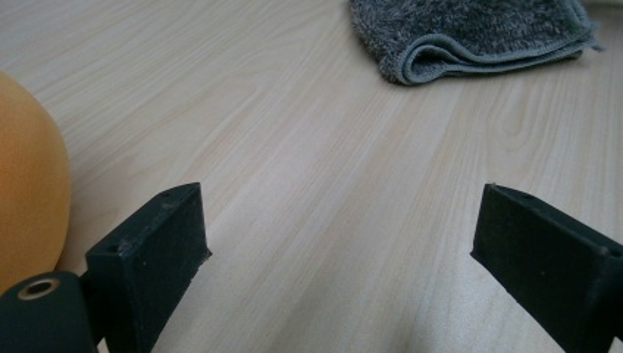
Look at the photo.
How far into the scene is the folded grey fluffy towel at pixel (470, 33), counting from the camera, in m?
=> The folded grey fluffy towel at pixel (470, 33) sits about 0.208 m away.
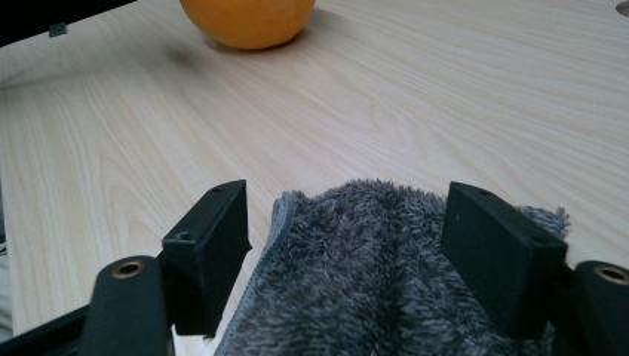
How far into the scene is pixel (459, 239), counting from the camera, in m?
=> Pixel (459, 239) sits about 0.091 m away.
